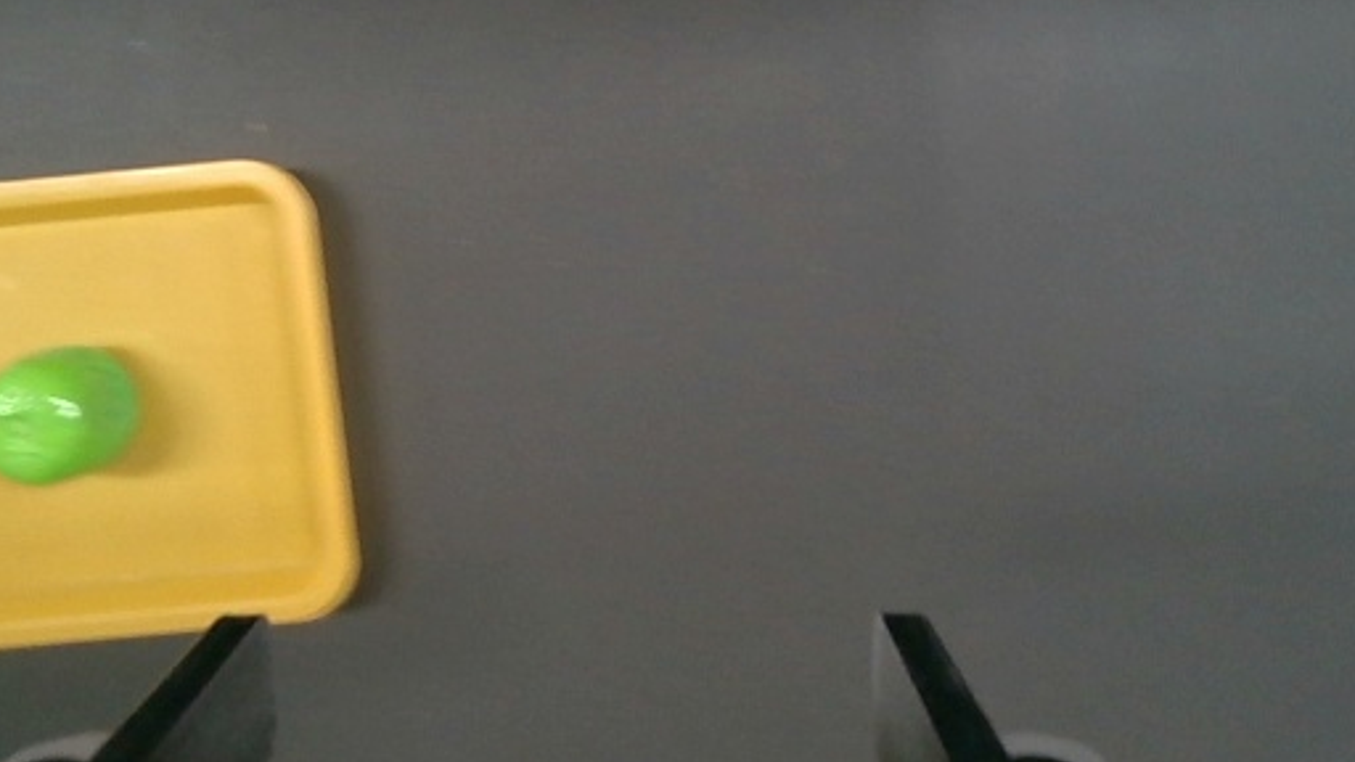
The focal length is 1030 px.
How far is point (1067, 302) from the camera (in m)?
0.61
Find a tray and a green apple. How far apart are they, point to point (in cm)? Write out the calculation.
Tray: pixel (186, 271), depth: about 59.3 cm
Green apple: pixel (59, 416), depth: about 53.8 cm
Difference in the image plane: about 9.0 cm
Depth difference = 59.3 - 53.8 = 5.5 cm
Total distance = sqrt(difference in the image plane^2 + depth difference^2) = sqrt(9.0^2 + 5.5^2) = 10.5 cm
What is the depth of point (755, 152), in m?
0.59
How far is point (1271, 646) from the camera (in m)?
0.63
